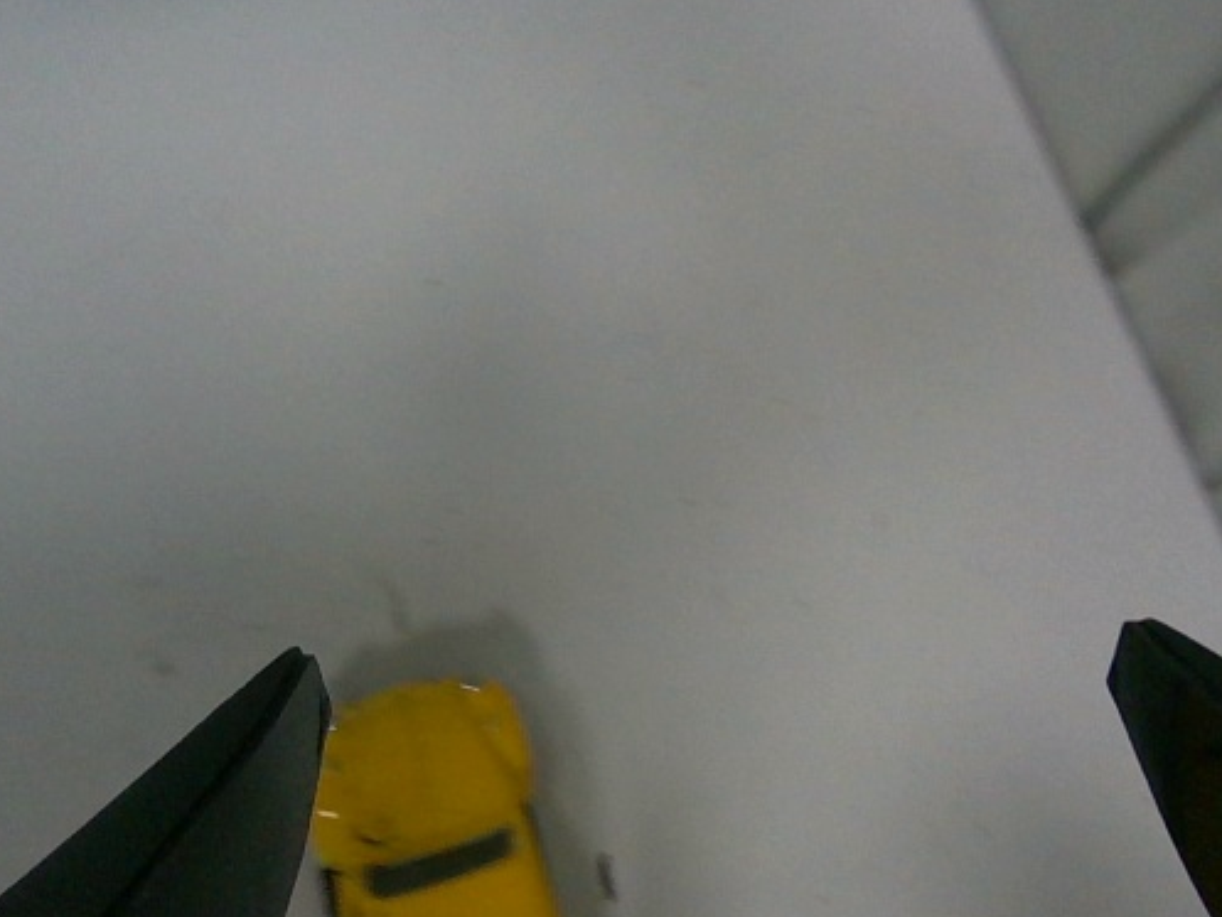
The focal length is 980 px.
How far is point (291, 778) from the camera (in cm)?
9.4
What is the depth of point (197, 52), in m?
0.30
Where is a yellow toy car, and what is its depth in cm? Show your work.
Location: (426, 837)
Edges: (330, 885), (537, 840)
Span in pixels = sqrt((537 - 330)^2 + (885 - 840)^2) = 212 px
Real span ≈ 4.3 cm
Distance = focal length * real span / span in pixels = 980 * 4.3 / 212 = 19.9 cm
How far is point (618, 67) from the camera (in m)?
0.34
